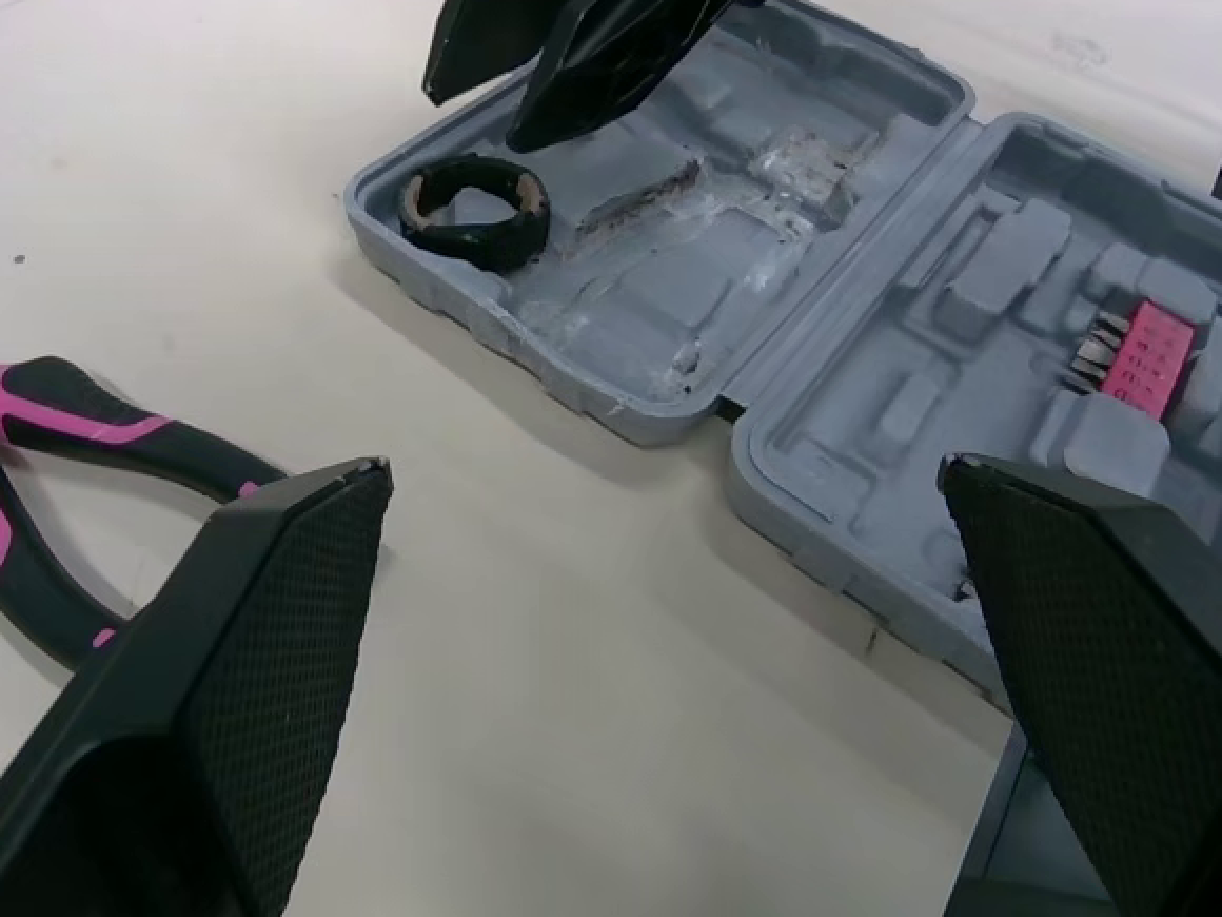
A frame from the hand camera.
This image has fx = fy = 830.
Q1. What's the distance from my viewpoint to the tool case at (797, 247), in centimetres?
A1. 25.5 cm.

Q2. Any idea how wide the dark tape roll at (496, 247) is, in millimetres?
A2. 43 mm.

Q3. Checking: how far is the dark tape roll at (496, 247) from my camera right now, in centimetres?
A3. 22.5 cm.

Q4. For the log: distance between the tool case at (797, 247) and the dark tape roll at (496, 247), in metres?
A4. 0.094 m.

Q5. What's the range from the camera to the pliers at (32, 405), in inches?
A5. 7.2 in.

